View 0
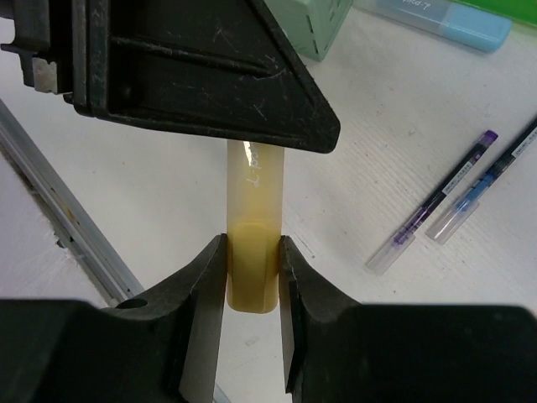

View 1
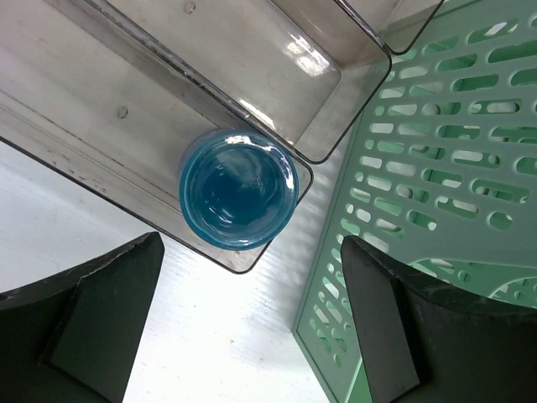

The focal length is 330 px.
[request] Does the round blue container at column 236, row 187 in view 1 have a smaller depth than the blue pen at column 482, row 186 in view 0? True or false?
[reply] true
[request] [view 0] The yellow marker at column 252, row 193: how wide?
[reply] 23 mm
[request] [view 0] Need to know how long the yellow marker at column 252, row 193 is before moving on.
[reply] 72 mm
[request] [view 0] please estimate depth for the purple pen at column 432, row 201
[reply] 259 mm
